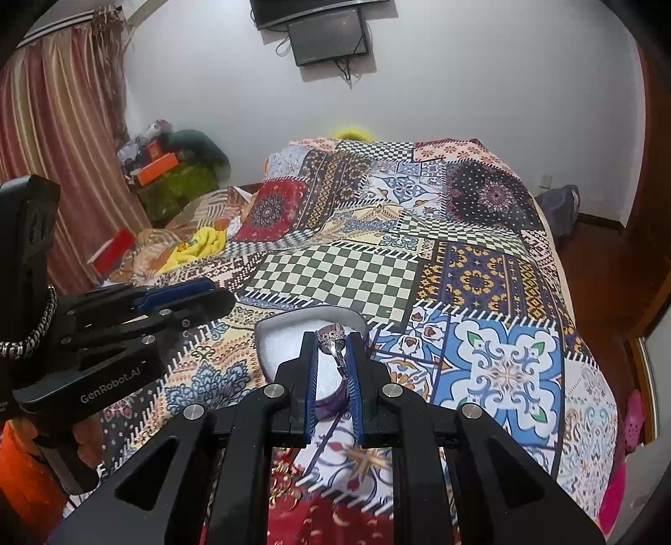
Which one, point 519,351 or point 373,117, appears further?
point 373,117

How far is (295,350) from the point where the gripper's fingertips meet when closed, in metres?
0.099

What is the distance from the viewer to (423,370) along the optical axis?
207 millimetres

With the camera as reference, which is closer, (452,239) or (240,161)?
(452,239)

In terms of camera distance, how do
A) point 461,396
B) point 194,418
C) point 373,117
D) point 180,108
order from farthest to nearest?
point 180,108, point 373,117, point 461,396, point 194,418

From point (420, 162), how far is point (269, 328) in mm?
673

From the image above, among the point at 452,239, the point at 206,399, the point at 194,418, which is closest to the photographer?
the point at 194,418

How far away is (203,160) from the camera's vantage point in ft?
4.933

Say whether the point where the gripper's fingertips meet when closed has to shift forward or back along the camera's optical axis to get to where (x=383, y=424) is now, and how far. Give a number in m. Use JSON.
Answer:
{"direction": "back", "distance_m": 0.062}

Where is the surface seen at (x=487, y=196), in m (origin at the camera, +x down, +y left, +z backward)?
(-0.197, -0.392, -0.521)

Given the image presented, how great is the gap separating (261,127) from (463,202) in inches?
54.03

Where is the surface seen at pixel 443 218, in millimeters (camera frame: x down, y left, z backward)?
(-127, -253, -511)

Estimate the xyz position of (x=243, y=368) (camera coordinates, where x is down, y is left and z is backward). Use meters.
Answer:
(0.087, 0.080, -0.229)

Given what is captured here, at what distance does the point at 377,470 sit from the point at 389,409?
0.116m

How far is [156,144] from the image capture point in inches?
46.58

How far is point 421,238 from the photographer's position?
34.5 centimetres

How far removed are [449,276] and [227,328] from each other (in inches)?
10.65

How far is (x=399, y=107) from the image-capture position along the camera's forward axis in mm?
1133

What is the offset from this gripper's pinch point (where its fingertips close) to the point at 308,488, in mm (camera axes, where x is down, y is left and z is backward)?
(111, 14, -7)

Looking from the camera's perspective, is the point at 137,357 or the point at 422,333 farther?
the point at 422,333

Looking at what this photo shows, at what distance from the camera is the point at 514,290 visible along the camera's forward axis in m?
0.245

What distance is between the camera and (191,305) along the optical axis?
0.443ft

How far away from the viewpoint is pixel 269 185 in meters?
0.685

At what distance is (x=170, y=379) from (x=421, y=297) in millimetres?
290

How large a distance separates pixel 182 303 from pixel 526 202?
2.252 feet

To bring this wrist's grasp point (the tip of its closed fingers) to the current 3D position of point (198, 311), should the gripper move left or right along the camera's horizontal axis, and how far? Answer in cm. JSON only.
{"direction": "left", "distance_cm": 7.4}

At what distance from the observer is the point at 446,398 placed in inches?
7.08
